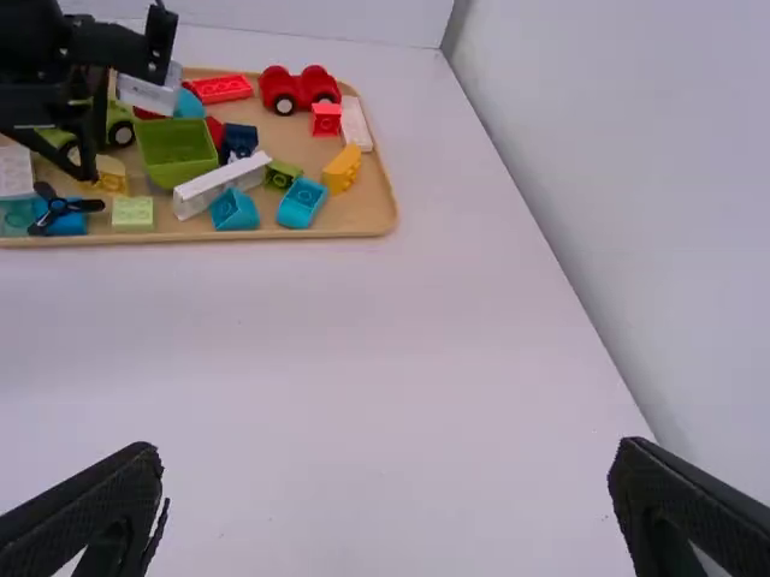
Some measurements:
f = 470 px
[request] Which way — right or left — should the gripper move to line up with the green block at (132, 215)?
[reply] left
[request] Could the fingertips reach the wooden tray at (365, 210) by traveling at most 69 centimeters in a straight line?
[reply] yes
